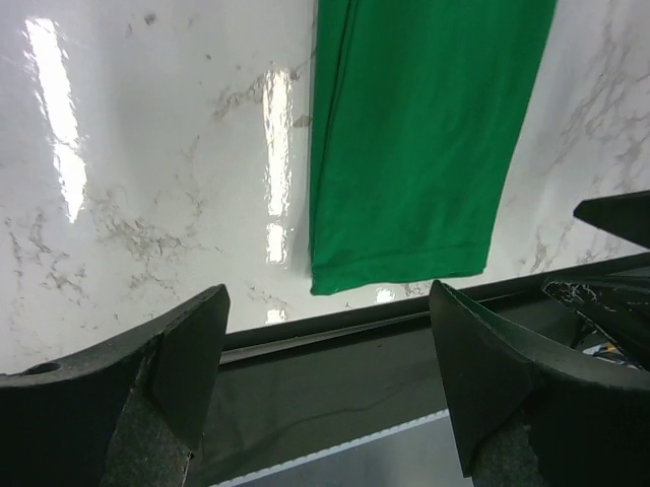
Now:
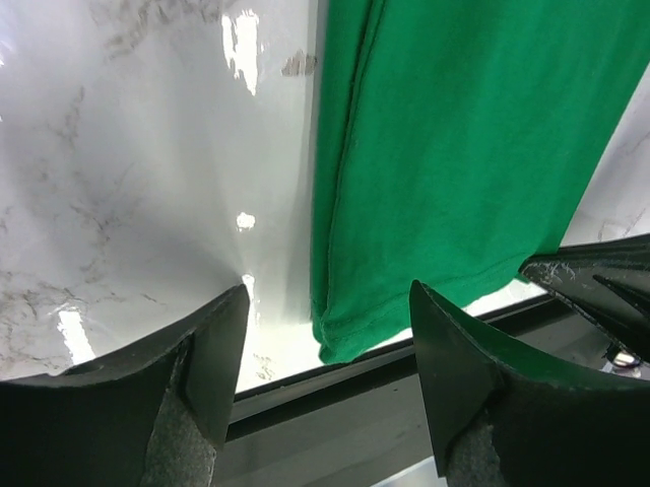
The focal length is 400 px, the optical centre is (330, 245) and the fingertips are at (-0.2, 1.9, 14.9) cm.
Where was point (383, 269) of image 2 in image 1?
[351, 238]
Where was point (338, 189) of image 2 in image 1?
[320, 186]
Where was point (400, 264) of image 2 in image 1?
[364, 237]
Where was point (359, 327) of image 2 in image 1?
[334, 272]
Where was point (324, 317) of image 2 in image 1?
[312, 264]
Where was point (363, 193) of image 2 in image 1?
[335, 189]
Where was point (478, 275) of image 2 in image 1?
[423, 253]
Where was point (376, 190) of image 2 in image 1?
[344, 188]
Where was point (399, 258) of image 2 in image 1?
[363, 233]
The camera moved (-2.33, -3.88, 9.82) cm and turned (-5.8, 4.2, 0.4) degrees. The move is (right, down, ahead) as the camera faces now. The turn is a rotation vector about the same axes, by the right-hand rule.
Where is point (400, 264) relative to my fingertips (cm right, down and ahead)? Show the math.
Same point in image 1: (364, 237)
Lens distortion: small
Without the rotation = (364, 237) rotated by (5.8, -4.2, -0.4) degrees = (335, 196)
Parallax in y = 196 - 264 = -68 px
Pixels from centre = 196 - 245 = -49 px
Depth = (focal length × move down - pixels from centre × move ahead) / parallax = (400 × (-3.88) - (-49) × 9.82) / (-68) = (-1552 - (-481.18)) / (-68) = -1070.82 / (-68) = 15.7 cm
Right of the camera = (x - centre x) × depth / focal length = (400 - 330) × 15.7 / 400 = 2.7 cm
Down from the camera = (y - centre y) × depth / focal length = (264 - 245) × 15.7 / 400 = 0.7 cm
Offset = (right, down, depth) - fingertips = (2.7, 0.7, 15.7) - (-0.2, 1.9, 14.9) = (2.9, -1.2, 0.8) cm
Would the fingertips close on that exact spot? maybe
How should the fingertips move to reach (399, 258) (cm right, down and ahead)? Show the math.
Same point in image 1: (363, 233)
Lens distortion: small
Without the rotation = (363, 233) rotated by (5.8, -4.2, -0.4) degrees = (334, 192)
Parallax in y = 192 - 258 = -66 px
Pixels from centre = 192 - 245 = -53 px
Depth = (focal length × move down - pixels from centre × move ahead) / parallax = (400 × (-3.88) - (-53) × 9.82) / (-66) = (-1552 - (-520.46)) / (-66) = -1031.54 / (-66) = 15.6 cm
Right of the camera = (x - centre x) × depth / focal length = (399 - 330) × 15.6 / 400 = 2.7 cm
Down from the camera = (y - centre y) × depth / focal length = (258 - 245) × 15.6 / 400 = 0.5 cm
Offset = (right, down, depth) - fingertips = (2.7, 0.5, 15.6) - (-0.2, 1.9, 14.9) = (2.9, -1.4, 0.7) cm
Would the fingertips close on that exact spot? maybe
